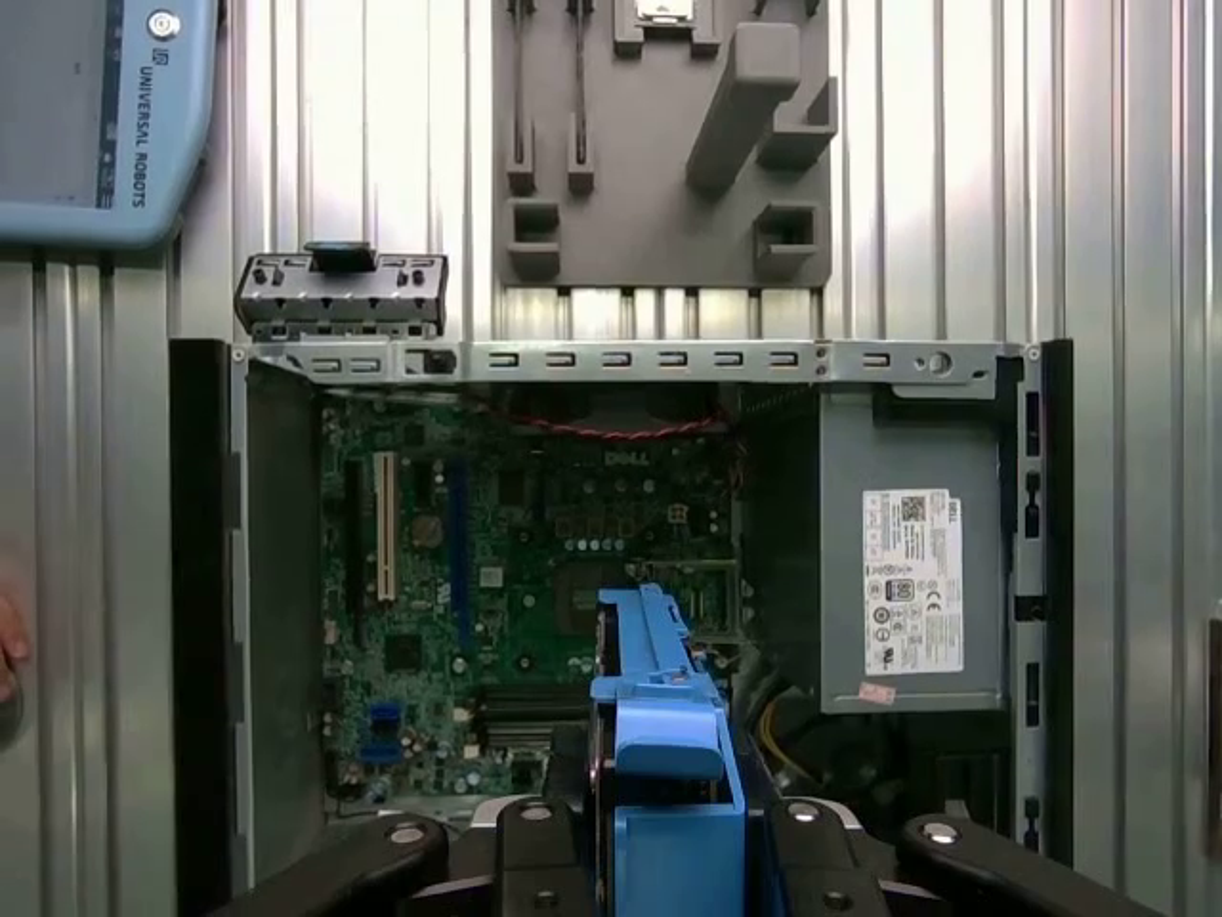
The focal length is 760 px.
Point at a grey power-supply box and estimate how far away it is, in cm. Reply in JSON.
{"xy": [915, 554], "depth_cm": 31.6}
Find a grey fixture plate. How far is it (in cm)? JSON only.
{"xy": [659, 134], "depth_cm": 46.3}
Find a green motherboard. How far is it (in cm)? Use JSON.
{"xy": [499, 554], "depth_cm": 44.8}
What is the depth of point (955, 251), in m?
0.481
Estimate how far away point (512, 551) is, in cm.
44.9
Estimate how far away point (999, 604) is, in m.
0.317
